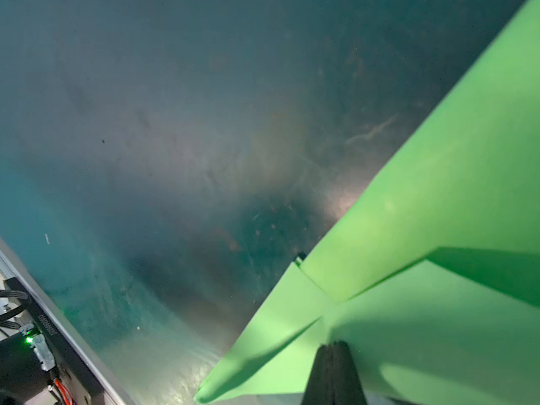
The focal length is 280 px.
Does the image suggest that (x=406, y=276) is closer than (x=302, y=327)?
Yes

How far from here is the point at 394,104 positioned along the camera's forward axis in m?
0.064

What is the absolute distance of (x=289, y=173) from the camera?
0.091 m

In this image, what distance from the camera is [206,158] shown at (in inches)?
4.52

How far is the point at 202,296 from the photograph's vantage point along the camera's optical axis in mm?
146

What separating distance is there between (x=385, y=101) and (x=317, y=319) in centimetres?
6.9

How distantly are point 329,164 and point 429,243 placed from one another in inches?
1.32

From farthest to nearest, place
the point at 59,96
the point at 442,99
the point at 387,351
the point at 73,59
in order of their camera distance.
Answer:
1. the point at 59,96
2. the point at 73,59
3. the point at 387,351
4. the point at 442,99

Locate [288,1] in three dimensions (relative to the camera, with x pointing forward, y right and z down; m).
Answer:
(0.075, 0.005, -0.050)

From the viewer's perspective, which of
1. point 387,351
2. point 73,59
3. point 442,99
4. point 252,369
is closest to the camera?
point 442,99

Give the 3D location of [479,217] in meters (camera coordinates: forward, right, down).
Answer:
(0.055, 0.046, 0.003)

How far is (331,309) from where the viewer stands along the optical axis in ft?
0.298

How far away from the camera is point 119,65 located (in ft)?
0.442

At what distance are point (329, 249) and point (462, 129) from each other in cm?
4.8

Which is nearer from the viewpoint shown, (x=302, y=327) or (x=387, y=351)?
(x=387, y=351)

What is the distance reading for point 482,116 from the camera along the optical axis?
5.0cm

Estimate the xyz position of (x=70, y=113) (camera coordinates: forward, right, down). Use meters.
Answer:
(0.181, -0.106, -0.046)

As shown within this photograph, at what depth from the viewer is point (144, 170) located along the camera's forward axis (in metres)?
0.147

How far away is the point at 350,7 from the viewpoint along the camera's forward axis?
65 mm

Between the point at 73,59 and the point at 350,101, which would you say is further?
the point at 73,59

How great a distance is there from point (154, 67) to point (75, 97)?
76 millimetres

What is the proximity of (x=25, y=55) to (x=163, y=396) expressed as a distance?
0.219 metres

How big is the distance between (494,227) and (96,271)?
0.807 ft
